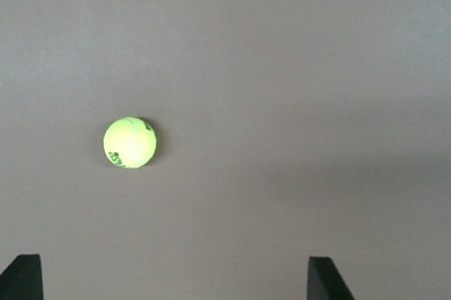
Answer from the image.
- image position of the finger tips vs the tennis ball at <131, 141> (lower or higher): lower
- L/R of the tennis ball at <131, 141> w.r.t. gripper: left
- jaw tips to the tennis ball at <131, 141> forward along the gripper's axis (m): 0.413
